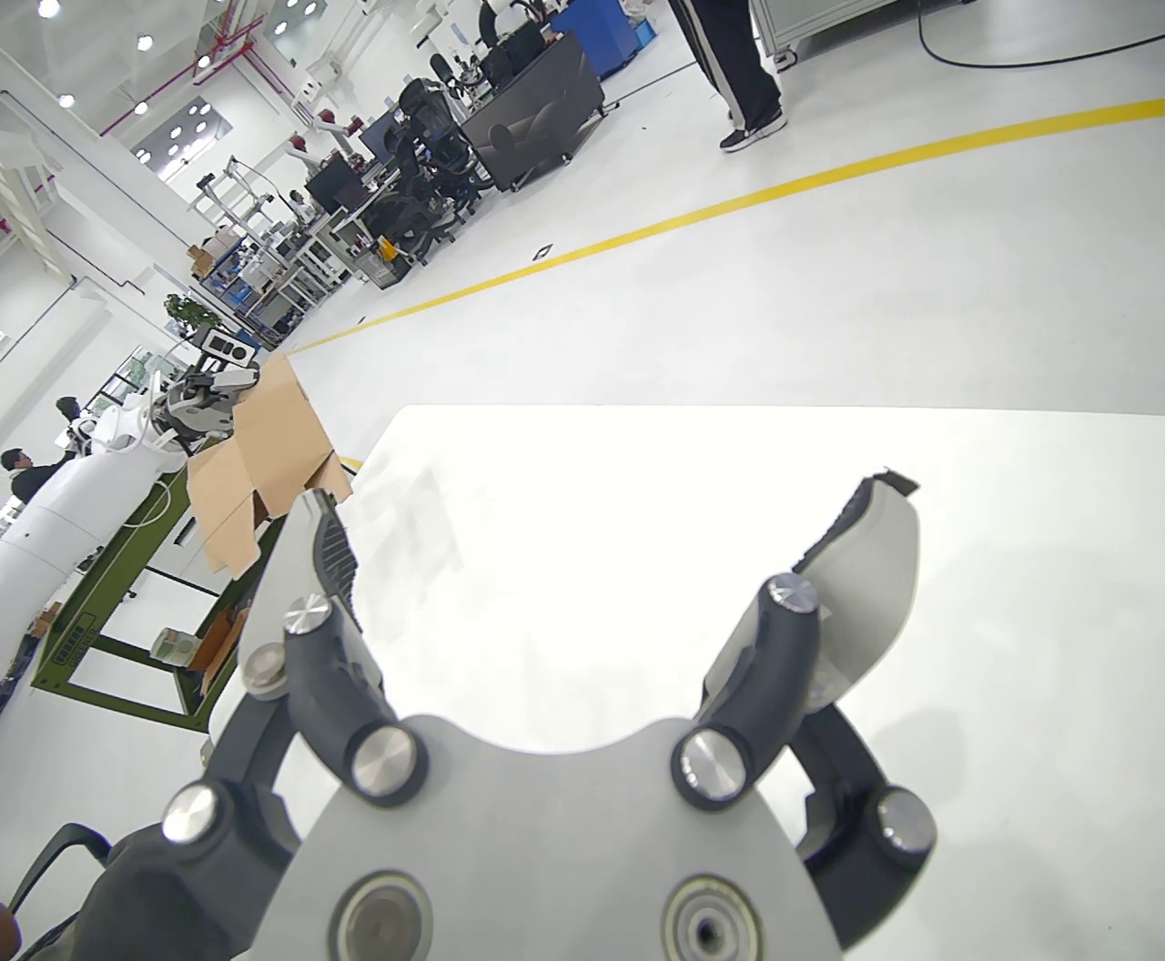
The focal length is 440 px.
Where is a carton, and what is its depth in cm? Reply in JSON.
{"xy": [248, 479], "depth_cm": 41.6}
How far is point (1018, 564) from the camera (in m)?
0.21
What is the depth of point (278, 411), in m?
0.45
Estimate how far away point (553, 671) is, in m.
0.35
